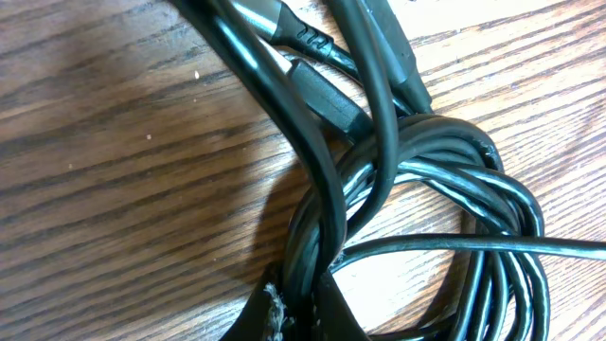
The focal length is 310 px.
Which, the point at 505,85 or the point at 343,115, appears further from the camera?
the point at 505,85

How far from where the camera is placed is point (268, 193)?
8.9 centimetres

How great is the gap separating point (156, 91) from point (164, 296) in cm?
5.7

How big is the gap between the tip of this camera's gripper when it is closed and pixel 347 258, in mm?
17

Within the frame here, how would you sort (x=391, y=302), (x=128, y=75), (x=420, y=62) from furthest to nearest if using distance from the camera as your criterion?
(x=391, y=302)
(x=420, y=62)
(x=128, y=75)

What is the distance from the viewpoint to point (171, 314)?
90mm

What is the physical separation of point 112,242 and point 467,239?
0.345ft

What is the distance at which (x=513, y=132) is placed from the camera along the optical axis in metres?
0.112

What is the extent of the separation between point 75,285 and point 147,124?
0.154ft

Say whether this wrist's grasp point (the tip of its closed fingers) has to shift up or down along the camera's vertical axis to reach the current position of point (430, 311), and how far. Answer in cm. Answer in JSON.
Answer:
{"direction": "down", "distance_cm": 2.2}

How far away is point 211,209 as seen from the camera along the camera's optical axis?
0.086 meters

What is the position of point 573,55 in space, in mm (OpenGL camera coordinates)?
(98, 42, -111)

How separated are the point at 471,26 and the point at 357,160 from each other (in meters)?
0.059

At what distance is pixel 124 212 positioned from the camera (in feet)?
0.259

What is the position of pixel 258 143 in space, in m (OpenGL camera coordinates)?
(-0.012, 0.008, -0.085)

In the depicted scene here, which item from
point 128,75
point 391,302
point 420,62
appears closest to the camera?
point 128,75

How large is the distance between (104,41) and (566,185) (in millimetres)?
170

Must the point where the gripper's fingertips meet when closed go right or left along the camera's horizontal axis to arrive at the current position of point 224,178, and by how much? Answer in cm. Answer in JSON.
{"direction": "left", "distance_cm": 2.1}

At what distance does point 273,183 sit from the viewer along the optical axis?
0.292 ft

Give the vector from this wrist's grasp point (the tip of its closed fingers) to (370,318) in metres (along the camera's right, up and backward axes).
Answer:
(0.026, -0.021, -0.019)

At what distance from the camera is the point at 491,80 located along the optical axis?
0.337ft

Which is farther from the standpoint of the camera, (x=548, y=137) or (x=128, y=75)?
(x=548, y=137)

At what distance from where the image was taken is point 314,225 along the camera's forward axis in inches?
3.08

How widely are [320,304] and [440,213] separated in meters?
0.063

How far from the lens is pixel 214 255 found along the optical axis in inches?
3.52

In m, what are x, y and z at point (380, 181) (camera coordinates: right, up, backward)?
(0.020, -0.003, -0.079)

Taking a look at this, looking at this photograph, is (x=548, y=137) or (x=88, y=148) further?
(x=548, y=137)
